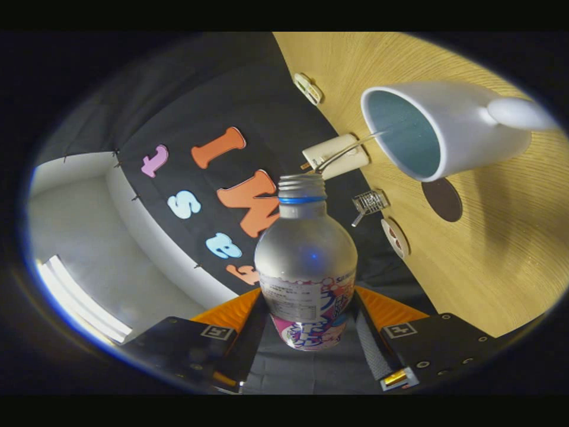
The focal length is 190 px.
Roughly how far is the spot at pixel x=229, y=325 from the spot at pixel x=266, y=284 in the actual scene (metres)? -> 0.035 metres
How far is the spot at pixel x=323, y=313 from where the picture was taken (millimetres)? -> 98 millimetres
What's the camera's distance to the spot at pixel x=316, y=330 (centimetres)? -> 10.2 centimetres
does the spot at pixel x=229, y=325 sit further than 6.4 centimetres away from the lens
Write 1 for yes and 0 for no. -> 1
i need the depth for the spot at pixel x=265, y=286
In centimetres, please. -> 10.6 centimetres
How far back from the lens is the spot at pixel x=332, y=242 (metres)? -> 0.097 metres
